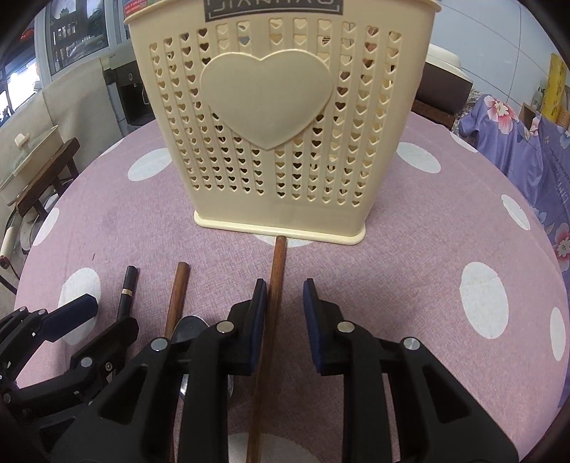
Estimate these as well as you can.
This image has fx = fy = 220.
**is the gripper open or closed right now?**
it's partly open, with a gap between the two black fingers.

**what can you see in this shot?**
there's a cream holder with holes and a heart on it, some brown and black chopsticks, a metal spoon, a pink polka-dot table and a black gripper.

**Compare the depth of the metal spoon at (191, 322) and the surface at (202, 279). Which is farther?**
the surface at (202, 279)

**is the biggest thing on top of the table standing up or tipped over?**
it's standing upright.

**I need to know: is the cream heart-pattern utensil holder at (278, 125) nearer the camera than the black chopstick at (127, 289) is?**
yes

**100 mm: is the surface at (154, 229) farther than that from the camera?**
yes

**Estimate the distance between the camera and the brown chopstick at (177, 296).**
122 mm

